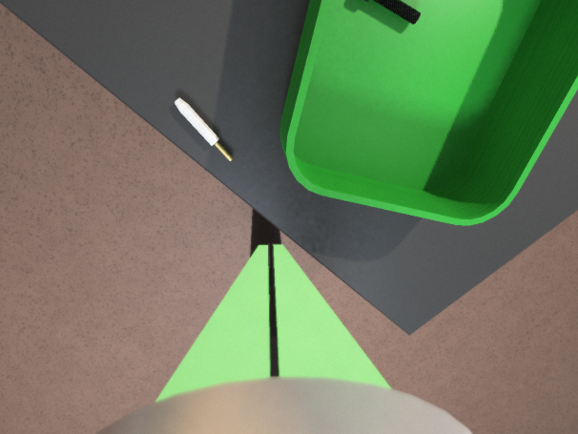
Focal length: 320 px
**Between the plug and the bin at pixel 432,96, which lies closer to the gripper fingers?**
The plug.

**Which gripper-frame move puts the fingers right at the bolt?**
0.081 m to the right, 0.112 m up, 0.123 m forward.

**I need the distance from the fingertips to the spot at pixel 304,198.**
0.140 m.

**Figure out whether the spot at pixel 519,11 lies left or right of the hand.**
Right.

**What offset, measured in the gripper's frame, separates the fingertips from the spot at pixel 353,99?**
0.065 m to the right, 0.054 m up, 0.132 m forward.

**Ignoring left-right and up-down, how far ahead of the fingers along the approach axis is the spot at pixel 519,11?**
0.134 m.

